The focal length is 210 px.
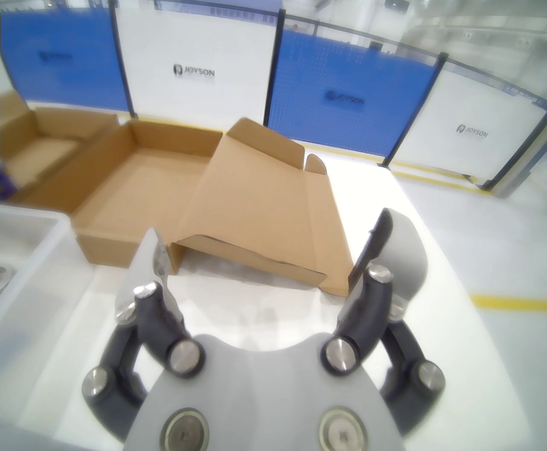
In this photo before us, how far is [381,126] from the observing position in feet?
7.265

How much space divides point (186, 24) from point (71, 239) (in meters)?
2.346

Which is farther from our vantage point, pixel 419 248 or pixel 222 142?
pixel 222 142

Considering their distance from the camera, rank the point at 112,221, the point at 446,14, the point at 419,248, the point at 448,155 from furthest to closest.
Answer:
the point at 448,155 → the point at 446,14 → the point at 112,221 → the point at 419,248

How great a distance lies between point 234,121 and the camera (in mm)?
2291

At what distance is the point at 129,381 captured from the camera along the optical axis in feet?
0.216

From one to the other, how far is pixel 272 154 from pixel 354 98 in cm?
208.3

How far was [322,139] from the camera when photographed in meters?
2.369

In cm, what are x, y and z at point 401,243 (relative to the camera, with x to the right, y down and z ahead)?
(5.4, 1.1, 7.9)

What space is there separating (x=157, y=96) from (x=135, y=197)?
2.376 metres

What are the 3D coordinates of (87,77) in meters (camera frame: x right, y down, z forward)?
(-1.878, -1.486, 2.051)

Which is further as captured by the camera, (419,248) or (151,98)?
(151,98)

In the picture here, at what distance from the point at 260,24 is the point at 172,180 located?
2.049 meters

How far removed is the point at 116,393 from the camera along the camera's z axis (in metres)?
0.059

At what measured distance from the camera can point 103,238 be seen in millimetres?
234

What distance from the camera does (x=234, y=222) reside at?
0.301 m

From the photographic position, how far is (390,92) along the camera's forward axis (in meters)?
1.975

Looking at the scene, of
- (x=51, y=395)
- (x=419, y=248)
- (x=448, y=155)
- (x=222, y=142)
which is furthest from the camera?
(x=448, y=155)

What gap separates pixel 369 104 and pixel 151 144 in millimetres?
2310

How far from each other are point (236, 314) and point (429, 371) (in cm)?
22.8

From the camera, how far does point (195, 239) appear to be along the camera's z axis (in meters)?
0.221

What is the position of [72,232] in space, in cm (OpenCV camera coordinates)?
(-20.4, 1.7, 21.1)

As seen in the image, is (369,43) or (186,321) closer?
(186,321)
